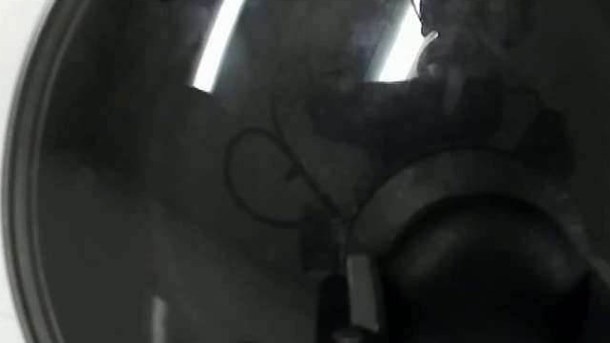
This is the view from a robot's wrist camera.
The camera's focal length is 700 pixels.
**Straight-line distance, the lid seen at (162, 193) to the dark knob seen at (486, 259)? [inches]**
4.1 in

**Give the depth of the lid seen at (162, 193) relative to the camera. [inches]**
8.4 in

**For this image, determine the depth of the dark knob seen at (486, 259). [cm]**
14.9 cm

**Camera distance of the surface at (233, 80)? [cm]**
20.7 cm

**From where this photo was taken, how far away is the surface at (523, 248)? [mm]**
148 mm

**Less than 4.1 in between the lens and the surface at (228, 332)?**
nope

